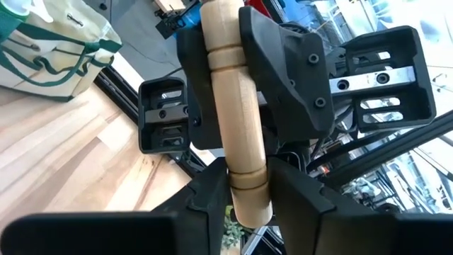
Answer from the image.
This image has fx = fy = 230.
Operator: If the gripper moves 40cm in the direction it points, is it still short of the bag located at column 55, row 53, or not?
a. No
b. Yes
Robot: a
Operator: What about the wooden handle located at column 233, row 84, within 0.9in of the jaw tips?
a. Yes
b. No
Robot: b
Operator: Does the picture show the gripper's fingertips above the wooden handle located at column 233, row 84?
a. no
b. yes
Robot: a
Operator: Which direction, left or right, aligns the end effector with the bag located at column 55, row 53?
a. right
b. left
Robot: b
